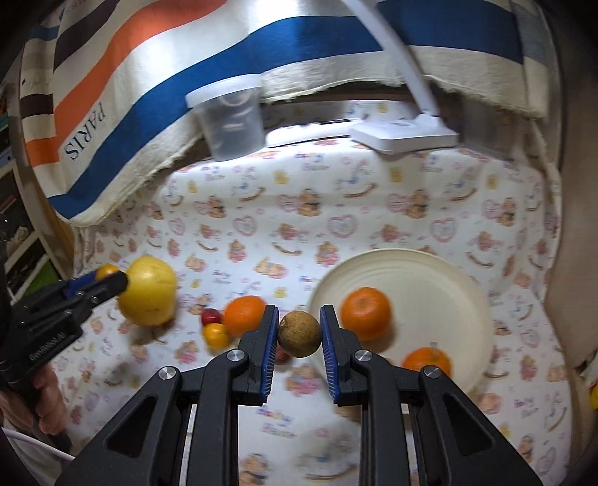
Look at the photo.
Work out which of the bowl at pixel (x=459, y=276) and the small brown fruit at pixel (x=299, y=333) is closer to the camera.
small brown fruit
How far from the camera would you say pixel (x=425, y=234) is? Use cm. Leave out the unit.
25.6
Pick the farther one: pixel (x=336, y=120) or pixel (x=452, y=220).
pixel (x=336, y=120)
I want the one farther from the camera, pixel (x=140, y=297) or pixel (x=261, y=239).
pixel (x=261, y=239)
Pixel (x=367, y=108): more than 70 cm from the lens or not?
No
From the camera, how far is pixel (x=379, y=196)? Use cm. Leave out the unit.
24.8
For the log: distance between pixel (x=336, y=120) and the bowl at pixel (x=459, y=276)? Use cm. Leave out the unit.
25.4
